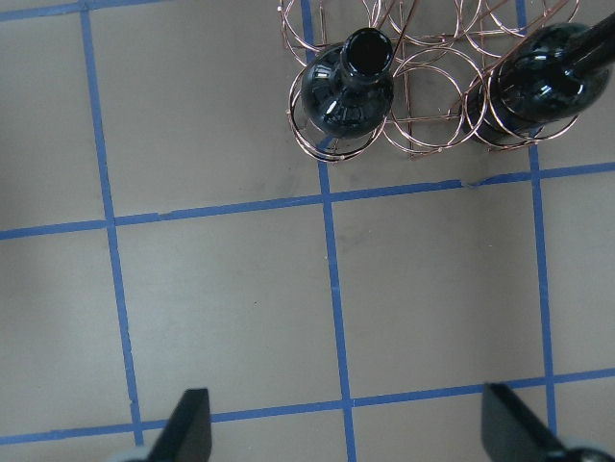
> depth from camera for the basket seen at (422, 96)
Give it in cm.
49.7 cm
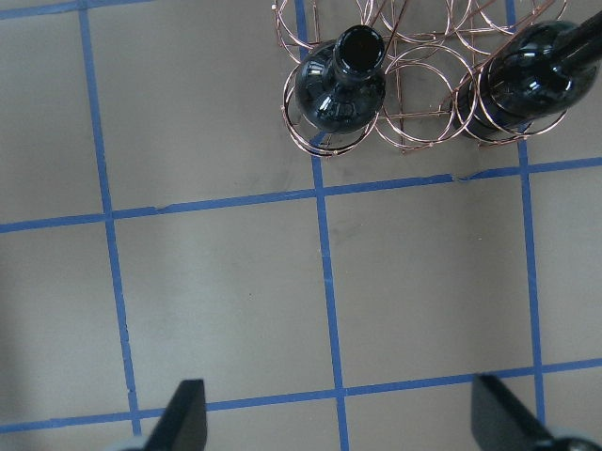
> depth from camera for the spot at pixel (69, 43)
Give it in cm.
48.9 cm
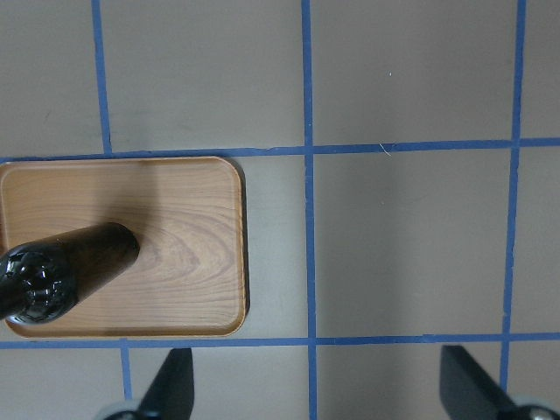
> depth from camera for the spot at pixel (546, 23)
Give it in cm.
45.9 cm
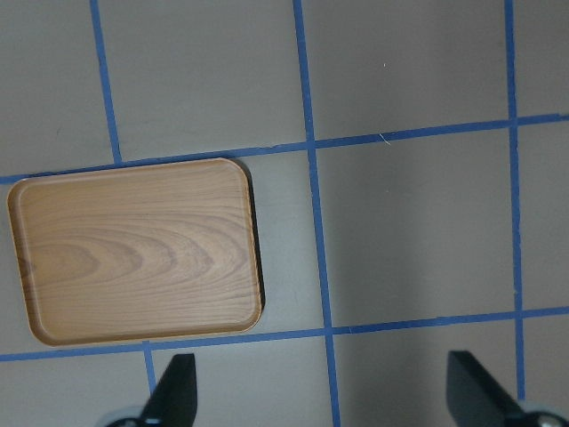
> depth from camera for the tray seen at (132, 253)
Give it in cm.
53.2 cm
